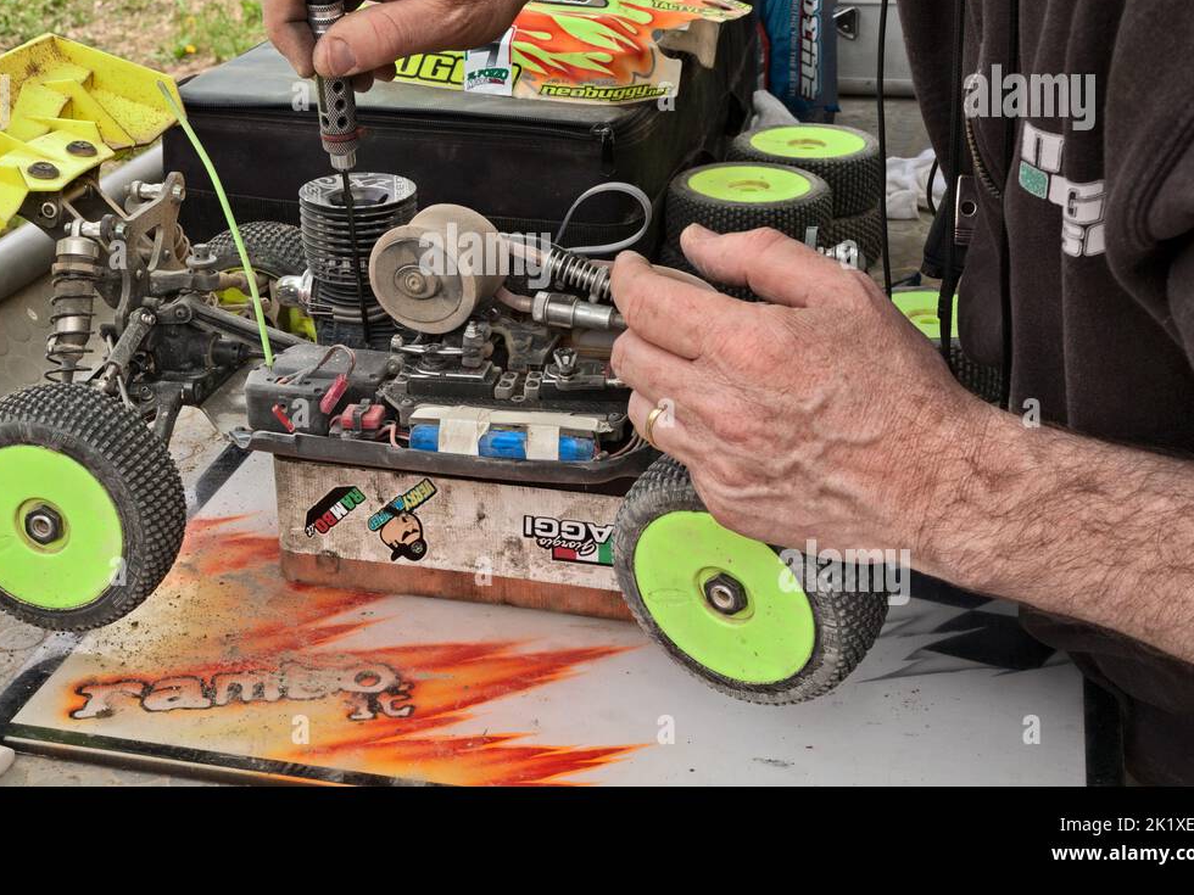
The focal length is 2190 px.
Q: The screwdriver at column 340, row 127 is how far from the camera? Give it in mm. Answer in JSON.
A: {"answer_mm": 1141}
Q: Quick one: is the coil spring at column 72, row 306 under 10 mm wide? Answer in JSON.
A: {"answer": false}
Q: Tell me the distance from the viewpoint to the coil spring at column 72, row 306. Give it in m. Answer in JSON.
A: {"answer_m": 1.190}
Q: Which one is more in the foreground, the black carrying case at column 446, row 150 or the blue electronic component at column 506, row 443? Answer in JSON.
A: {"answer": "blue electronic component"}
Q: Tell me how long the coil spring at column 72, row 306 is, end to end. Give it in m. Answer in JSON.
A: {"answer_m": 0.079}
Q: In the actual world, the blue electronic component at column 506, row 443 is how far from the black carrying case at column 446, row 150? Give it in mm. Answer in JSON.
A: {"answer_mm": 394}
